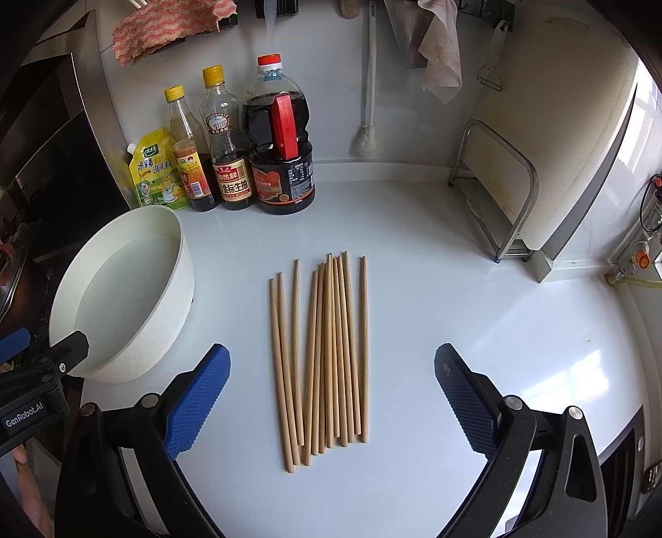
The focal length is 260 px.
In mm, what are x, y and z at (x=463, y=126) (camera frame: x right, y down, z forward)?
(254, -303, 377)

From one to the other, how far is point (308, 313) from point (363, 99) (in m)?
0.361

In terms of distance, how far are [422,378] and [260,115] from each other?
38.8 cm

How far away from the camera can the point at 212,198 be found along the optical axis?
1.372 ft

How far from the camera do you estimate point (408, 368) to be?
265 millimetres

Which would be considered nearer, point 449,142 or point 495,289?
point 495,289

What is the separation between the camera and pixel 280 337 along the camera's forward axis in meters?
0.288

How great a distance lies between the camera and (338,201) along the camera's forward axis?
43.4cm

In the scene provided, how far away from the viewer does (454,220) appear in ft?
1.346

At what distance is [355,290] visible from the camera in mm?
326

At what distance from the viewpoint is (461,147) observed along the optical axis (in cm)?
39.3

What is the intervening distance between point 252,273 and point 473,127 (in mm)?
451

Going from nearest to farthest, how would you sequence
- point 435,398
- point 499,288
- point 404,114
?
1. point 435,398
2. point 499,288
3. point 404,114

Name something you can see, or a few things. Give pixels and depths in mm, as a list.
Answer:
- brush (368,104): 353 mm
- cutting board (505,186): 304 mm
- yellow seasoning pouch (157,174): 390 mm

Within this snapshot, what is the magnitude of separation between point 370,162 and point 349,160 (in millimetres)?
39

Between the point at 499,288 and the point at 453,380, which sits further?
the point at 499,288

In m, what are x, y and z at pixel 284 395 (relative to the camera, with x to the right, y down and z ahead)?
(-0.051, 0.119, 0.246)

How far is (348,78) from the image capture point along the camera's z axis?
31.9 cm
